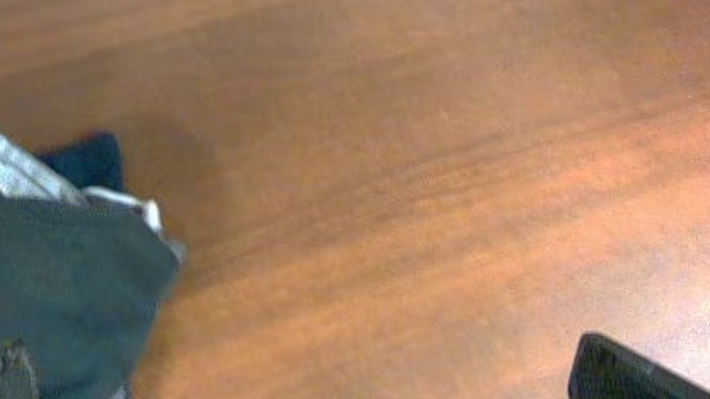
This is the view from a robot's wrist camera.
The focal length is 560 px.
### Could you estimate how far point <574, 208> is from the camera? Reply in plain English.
Relative to the camera, point <574, 208> sits at a depth of 55.2 cm.

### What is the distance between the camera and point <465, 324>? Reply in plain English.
The estimated depth of point <465, 324> from the camera is 50.0 cm.

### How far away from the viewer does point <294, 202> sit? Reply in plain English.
The distance from the camera to point <294, 202> is 51.9 cm.

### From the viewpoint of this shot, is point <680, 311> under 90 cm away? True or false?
true

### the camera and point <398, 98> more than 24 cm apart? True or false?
true

